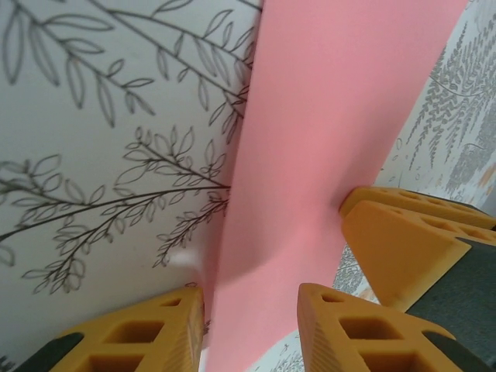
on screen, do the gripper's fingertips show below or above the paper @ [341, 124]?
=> Below.
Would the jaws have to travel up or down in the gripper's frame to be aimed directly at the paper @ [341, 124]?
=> Up.
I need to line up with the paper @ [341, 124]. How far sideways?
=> Right 3.2 cm.
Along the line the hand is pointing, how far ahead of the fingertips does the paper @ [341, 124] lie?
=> 3.9 cm.
